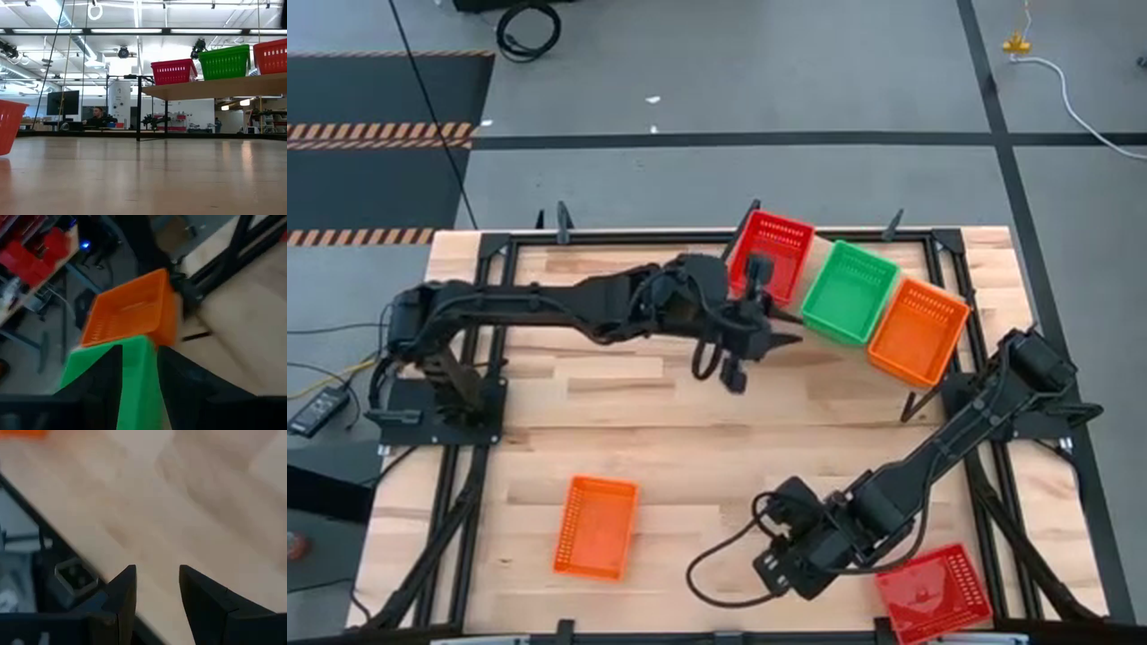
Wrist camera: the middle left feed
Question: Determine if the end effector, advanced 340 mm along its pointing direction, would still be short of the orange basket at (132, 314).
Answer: no

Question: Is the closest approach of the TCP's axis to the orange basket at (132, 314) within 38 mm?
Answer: no

